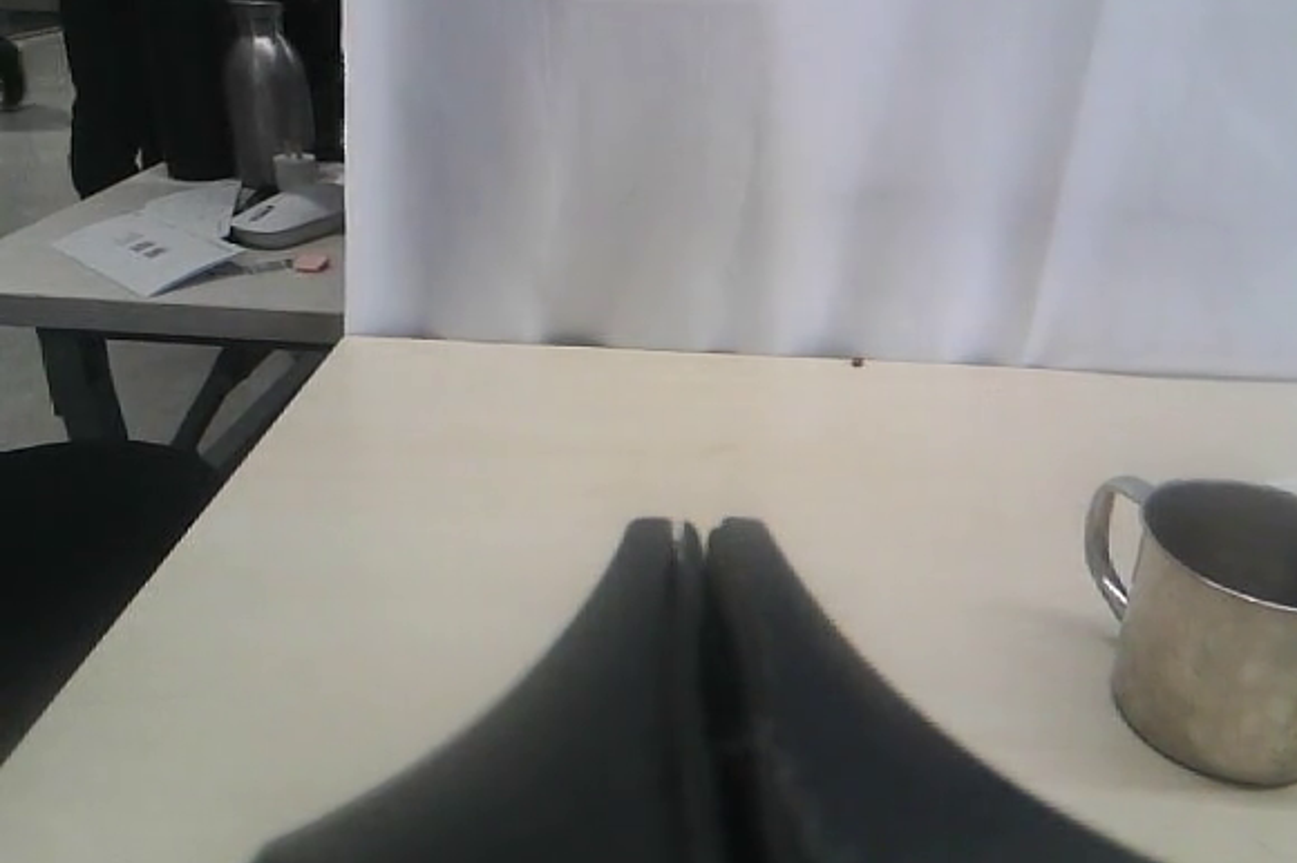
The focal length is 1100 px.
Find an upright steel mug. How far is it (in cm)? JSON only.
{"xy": [1242, 629], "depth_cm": 37.5}
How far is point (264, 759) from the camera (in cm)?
38.7
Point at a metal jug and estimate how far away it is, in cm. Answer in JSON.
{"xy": [264, 92], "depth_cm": 94.9}
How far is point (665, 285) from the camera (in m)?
0.686
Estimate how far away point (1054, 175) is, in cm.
65.1
